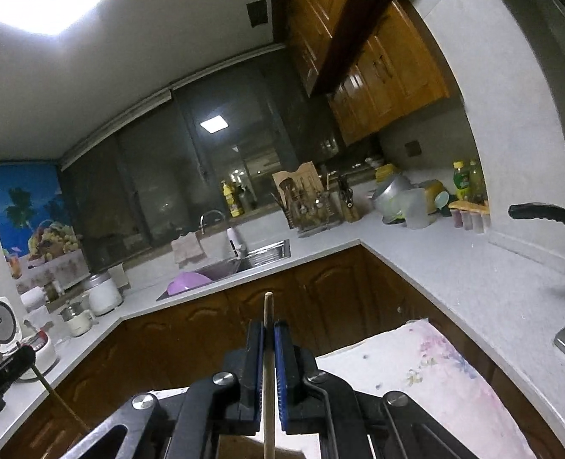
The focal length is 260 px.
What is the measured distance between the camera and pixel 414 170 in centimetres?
144.4

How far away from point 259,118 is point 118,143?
4.026ft

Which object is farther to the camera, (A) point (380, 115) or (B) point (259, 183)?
(B) point (259, 183)

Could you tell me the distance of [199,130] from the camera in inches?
72.65

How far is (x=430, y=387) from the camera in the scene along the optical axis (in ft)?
1.11

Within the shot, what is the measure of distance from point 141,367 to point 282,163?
5.467 feet

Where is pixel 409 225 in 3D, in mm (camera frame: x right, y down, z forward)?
(555, -31, 1046)

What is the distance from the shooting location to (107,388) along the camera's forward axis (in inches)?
36.53

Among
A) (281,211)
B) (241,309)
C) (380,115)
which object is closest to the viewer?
(380,115)

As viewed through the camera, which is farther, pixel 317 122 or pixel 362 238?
pixel 317 122

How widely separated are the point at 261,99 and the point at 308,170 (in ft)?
2.29

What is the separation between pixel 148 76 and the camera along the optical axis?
148.2 centimetres

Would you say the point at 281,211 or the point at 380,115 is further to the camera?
the point at 281,211

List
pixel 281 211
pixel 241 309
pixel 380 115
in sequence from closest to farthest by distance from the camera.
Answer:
pixel 380 115, pixel 241 309, pixel 281 211

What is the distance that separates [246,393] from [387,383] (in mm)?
455

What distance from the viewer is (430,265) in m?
0.68

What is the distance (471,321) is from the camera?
390mm

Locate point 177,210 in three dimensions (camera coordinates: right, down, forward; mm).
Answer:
(-804, -159, 1913)

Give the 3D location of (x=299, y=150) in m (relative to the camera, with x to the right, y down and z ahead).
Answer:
(0.125, -0.573, 1.833)

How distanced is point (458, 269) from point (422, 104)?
53.8 cm

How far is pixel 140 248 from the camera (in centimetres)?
194.5

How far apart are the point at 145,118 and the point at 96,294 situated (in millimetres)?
1436

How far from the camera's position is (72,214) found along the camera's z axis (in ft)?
6.08
